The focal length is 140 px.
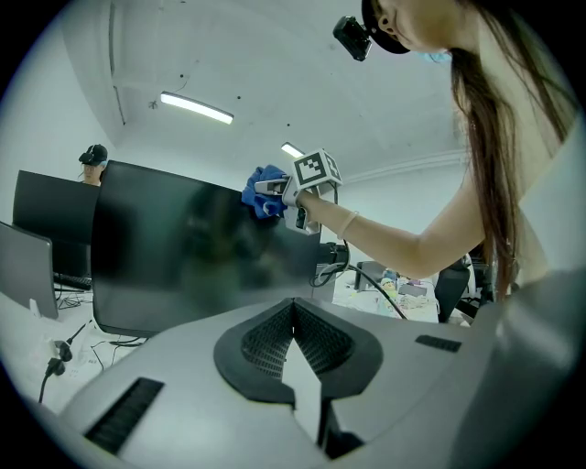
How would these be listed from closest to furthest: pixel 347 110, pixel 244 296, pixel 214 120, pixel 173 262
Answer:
1. pixel 173 262
2. pixel 244 296
3. pixel 347 110
4. pixel 214 120

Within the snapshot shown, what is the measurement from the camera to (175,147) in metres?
2.19

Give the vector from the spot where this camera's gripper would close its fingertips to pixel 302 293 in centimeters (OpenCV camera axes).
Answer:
(3.2, 15.2, 32.8)

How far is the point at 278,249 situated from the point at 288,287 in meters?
0.12

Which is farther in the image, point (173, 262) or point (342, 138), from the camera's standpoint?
point (342, 138)

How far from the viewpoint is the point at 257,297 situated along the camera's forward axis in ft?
1.11

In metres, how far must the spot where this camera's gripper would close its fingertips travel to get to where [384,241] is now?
0.21

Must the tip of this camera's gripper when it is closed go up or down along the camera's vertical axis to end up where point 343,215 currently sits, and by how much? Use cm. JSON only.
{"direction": "up", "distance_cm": 8.7}

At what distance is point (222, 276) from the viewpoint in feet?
0.94

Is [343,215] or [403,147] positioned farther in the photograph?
[403,147]

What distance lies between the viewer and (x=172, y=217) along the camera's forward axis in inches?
8.74

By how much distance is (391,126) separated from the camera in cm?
187.7

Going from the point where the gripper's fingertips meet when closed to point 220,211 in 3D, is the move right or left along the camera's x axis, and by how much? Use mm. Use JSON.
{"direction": "left", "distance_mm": 162}

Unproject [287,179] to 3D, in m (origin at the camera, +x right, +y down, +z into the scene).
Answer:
(-0.006, -0.111, 0.279)

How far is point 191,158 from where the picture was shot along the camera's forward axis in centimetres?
244.0

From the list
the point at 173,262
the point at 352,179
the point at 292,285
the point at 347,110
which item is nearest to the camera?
the point at 173,262

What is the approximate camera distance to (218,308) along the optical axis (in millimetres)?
276

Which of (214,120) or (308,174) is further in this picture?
(214,120)

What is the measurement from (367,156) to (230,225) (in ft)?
12.14

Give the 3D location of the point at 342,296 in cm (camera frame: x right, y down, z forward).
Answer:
(36.5, 44.9, 88.3)

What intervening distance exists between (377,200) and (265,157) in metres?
2.92

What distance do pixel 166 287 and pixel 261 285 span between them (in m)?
0.22

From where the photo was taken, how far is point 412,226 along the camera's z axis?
2.24 metres

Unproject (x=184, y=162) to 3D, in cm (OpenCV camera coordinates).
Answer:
(-227.8, -149.9, 235.9)

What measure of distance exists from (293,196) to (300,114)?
2.75 m

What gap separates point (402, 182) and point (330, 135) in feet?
6.06

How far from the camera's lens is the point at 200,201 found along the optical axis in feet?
0.84
